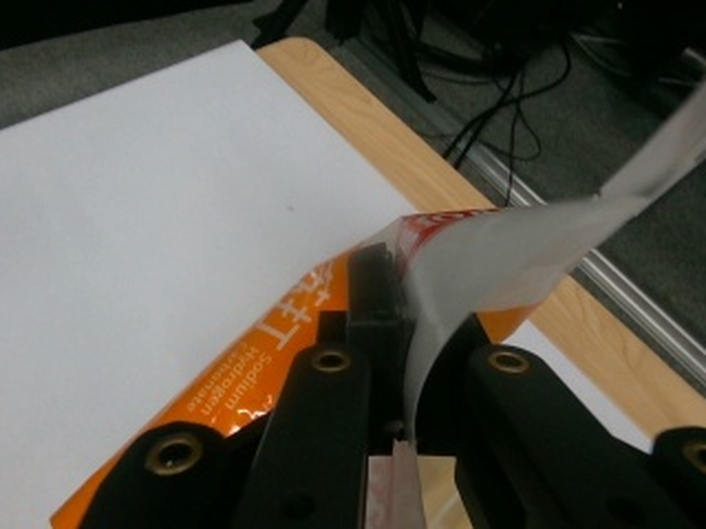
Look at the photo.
Give the depth of the point at (407,73) relative to the camera. Approx. 148.8 centimeters
ok so the point at (148,142) and the point at (407,56), which one is further away from the camera in this shot The point at (407,56)
Locate a metal rail with one point. Write 'n/a' for anything that's not in the picture. (649,320)
